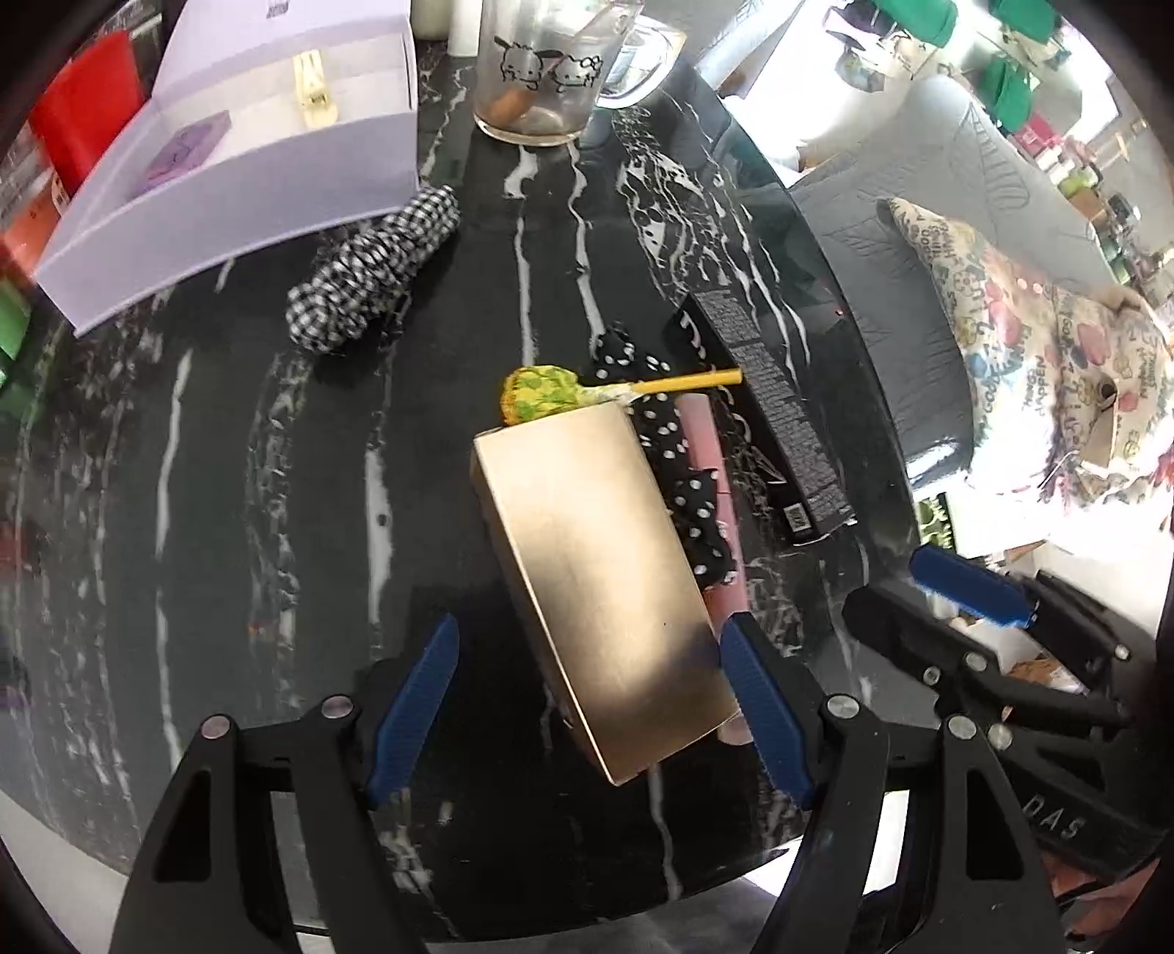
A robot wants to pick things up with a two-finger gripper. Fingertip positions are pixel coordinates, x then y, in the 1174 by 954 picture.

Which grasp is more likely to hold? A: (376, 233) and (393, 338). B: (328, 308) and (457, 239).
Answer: A

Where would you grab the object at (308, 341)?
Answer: [[315, 269], [421, 342]]

